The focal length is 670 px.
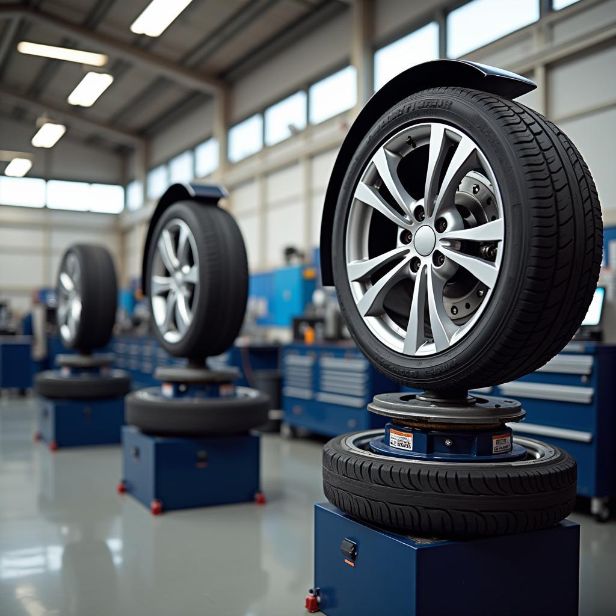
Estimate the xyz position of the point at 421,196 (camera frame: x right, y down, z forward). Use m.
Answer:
(0.36, -0.35, 2.11)

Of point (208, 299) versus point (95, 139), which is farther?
point (95, 139)

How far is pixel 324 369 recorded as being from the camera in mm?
5211

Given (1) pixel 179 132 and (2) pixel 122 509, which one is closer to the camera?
(2) pixel 122 509

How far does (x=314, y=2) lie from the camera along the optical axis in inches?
301

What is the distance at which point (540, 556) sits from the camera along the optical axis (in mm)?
1738

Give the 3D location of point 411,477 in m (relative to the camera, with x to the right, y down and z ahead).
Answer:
(0.26, 0.42, 1.67)

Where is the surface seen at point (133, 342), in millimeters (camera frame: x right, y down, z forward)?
(-2416, 478, 9219)

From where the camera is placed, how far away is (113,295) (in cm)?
521

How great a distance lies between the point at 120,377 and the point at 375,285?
376 cm

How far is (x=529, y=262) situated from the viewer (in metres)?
1.53

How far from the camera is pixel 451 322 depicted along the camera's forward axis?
1.74m

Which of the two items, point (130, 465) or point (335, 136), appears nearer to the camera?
point (130, 465)

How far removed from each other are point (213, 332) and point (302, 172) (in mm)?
5191

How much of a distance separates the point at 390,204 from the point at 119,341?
8.40 metres

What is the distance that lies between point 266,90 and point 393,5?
2.76m

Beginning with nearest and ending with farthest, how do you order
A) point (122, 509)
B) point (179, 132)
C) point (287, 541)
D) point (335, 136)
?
point (287, 541) < point (122, 509) < point (335, 136) < point (179, 132)

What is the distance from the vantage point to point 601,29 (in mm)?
4508

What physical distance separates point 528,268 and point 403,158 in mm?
610

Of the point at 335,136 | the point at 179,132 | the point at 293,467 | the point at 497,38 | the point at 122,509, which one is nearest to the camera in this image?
the point at 122,509

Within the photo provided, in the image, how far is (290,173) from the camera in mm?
8688

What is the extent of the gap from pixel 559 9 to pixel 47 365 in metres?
8.09

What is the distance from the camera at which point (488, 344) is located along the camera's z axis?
161cm
